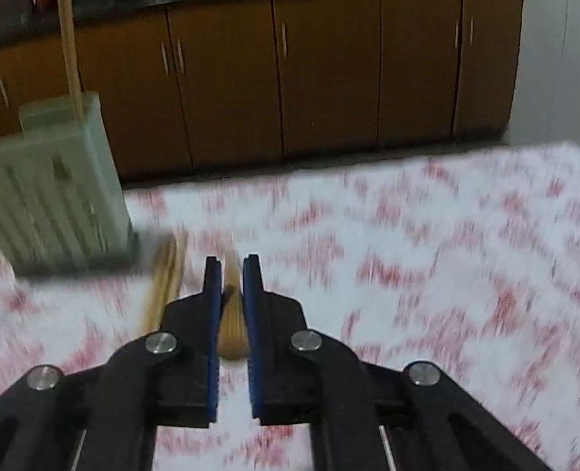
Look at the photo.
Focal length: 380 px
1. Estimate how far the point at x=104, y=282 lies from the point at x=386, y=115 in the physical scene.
146.4 centimeters
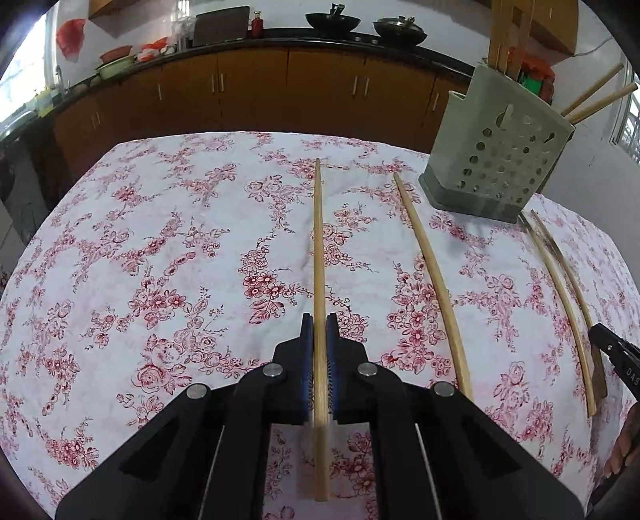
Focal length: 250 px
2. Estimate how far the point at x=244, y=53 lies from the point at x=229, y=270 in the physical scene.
132.9 centimeters
